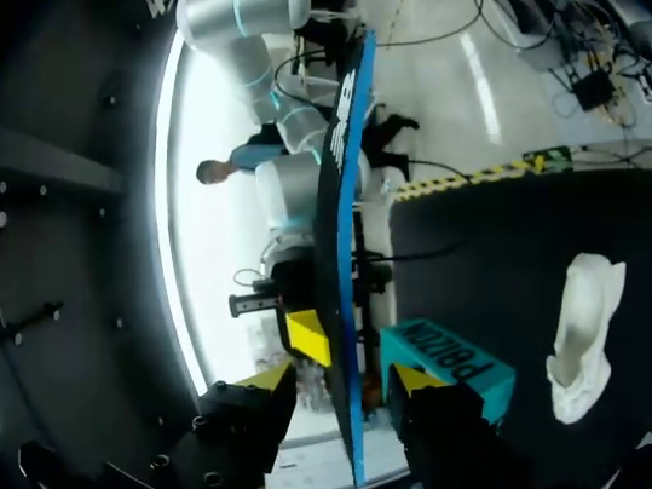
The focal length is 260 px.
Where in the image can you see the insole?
(345,213)

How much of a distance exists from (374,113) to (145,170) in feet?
8.741

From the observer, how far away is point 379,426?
2769 millimetres

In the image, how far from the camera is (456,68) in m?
1.247

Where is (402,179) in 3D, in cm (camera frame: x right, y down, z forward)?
(68.1, -59.9, 220.2)

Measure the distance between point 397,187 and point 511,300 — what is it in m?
2.039

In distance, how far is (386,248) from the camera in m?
2.733

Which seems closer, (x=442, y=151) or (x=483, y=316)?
(x=483, y=316)

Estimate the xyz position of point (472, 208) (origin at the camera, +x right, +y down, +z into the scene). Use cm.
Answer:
(33.2, -8.9, 51.3)

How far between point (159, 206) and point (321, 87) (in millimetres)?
2320

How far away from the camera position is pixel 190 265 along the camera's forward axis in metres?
2.881

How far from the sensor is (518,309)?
391mm

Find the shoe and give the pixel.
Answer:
(583, 335)

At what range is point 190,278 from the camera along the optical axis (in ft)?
9.483

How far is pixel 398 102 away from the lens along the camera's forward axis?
6.693 feet

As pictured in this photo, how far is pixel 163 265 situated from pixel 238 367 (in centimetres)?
171.2

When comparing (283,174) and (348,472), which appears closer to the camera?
(283,174)

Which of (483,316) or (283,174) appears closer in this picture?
(283,174)

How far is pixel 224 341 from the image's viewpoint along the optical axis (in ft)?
9.913
